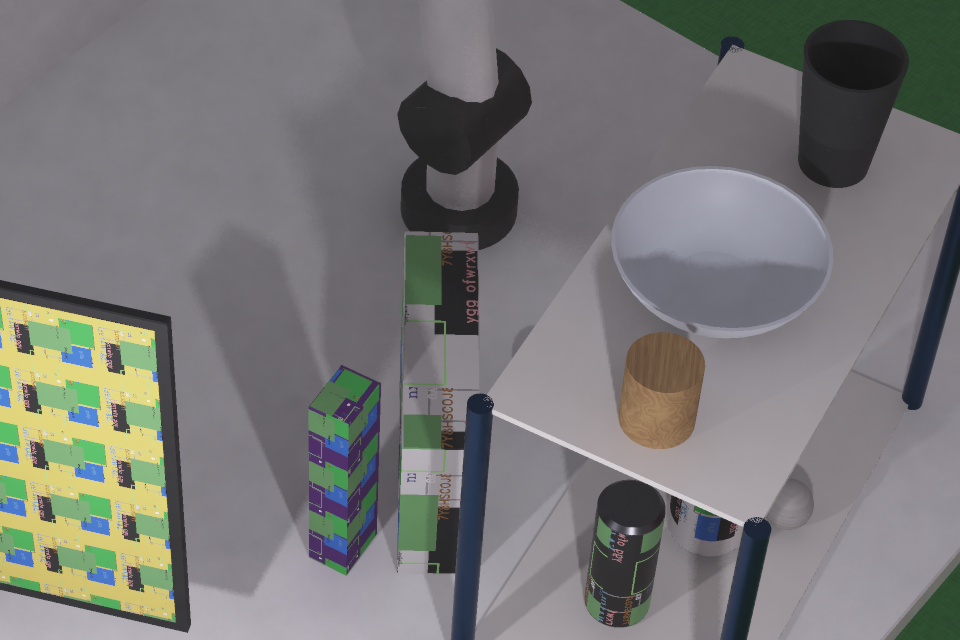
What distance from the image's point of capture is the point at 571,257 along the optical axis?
235.9 cm

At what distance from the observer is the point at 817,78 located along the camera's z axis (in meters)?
1.903

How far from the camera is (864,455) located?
2219 mm

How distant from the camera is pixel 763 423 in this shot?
1.833 meters

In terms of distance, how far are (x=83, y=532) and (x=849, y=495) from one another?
66.6 cm

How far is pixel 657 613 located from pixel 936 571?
0.240m

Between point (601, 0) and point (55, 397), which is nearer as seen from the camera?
point (55, 397)

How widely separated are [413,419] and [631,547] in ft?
0.638

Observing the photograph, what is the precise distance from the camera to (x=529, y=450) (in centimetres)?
221.3

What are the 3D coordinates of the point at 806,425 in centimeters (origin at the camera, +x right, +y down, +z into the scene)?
(22.9, 7.4, 183.3)

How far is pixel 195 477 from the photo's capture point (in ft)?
7.144

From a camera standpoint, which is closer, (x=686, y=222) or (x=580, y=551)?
(x=686, y=222)

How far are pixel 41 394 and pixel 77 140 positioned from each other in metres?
0.679

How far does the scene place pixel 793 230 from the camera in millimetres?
1917

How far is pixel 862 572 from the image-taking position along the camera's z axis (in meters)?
2.146

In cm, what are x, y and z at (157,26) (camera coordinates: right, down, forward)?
(-31.3, -28.4, 253.0)

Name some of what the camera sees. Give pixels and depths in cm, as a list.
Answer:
- cup [847, 98]: 189.9 cm
- ball [792, 506]: 213.3 cm
